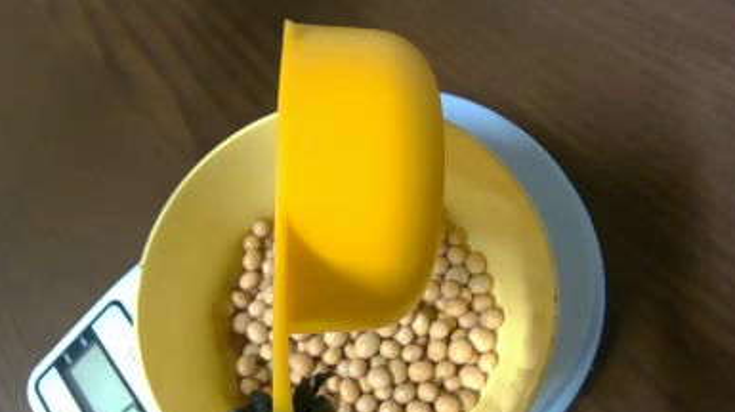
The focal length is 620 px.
the pale yellow bowl at (188, 264) → the white scale at (100, 405) length = 3.5 inches.
depth of the white scale at (100, 405) = 9.3 inches.
Distance (the bright yellow scoop at (359, 178), the spot at (203, 323)) = 4.7 inches.
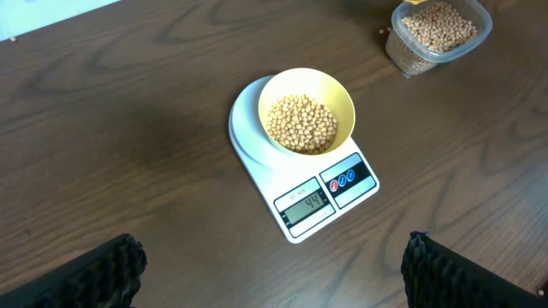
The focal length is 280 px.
the bowl at (306, 94) → the spot at (477, 64) length = 14.0 inches.
depth of the spot at (520, 90) = 19.5 inches.
Distance (the spot at (520, 90), the spot at (229, 281)) = 23.1 inches.
